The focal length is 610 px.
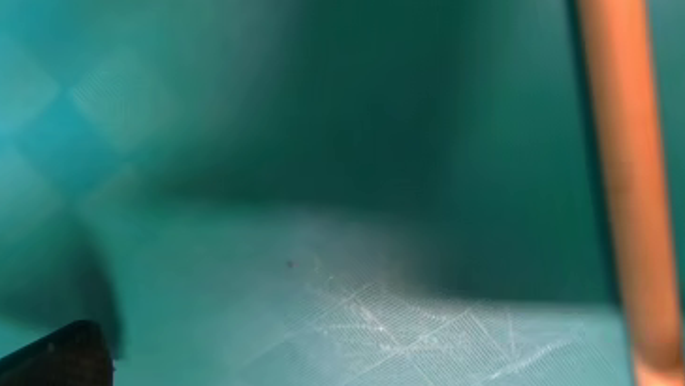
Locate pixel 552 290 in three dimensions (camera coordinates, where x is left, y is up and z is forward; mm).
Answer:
(-33, -15, 94)

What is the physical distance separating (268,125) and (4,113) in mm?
40

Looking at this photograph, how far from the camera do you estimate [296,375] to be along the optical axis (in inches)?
4.19

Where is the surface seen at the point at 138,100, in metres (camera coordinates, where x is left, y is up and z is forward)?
(0.029, 0.014, 0.091)

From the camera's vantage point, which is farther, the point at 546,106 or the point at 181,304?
the point at 181,304

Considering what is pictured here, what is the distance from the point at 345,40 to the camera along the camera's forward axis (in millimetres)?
84

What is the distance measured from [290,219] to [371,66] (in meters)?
0.027

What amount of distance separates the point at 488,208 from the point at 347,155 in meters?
0.022

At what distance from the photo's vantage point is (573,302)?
0.308ft

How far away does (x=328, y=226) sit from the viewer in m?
0.095

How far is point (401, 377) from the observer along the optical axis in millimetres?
104

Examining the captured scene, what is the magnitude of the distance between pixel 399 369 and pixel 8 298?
0.065m

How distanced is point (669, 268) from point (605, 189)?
0.017 meters

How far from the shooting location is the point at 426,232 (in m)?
0.093

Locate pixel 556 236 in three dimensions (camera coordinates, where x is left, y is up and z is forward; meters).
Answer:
(-0.032, -0.007, 0.090)

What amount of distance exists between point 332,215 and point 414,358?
28 mm

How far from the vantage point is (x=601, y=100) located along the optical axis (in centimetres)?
8.1

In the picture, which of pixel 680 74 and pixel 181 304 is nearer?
pixel 680 74

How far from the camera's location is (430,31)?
81 millimetres

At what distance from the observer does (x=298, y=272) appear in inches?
3.88
